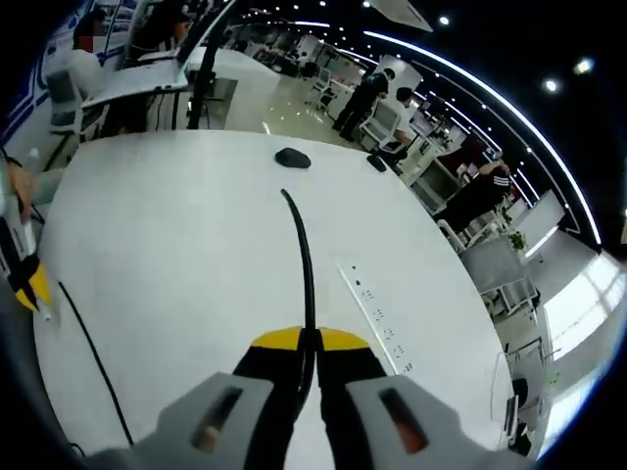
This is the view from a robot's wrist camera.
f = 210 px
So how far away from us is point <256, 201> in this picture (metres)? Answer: Along the camera's viewing axis, point <256, 201> is 0.385 metres out.
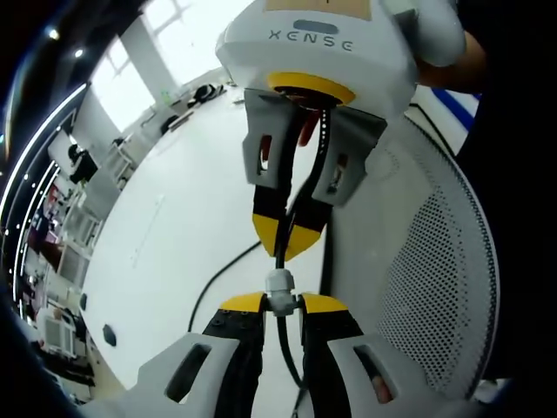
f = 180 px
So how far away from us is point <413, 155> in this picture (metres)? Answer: Along the camera's viewing axis, point <413, 155> is 0.150 metres out.
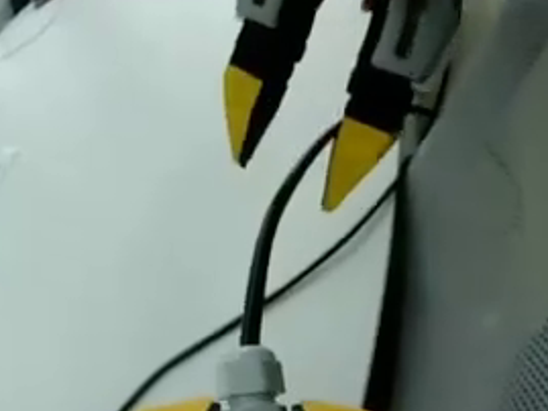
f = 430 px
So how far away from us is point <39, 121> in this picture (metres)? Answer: Along the camera's viewing axis, point <39, 121> is 0.643 metres out.
